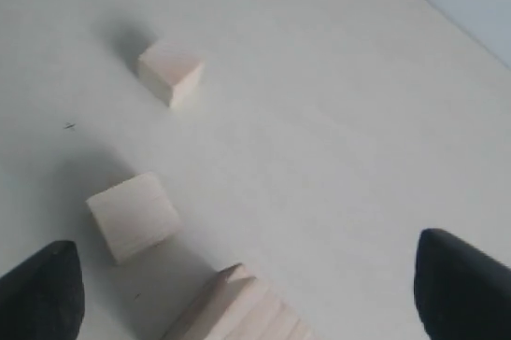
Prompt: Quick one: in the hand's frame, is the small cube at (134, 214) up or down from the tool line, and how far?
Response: Go 86 millimeters down.

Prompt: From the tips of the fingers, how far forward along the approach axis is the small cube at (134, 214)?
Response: Roughly 183 millimeters ahead of the tips.

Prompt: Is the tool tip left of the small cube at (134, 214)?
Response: No.

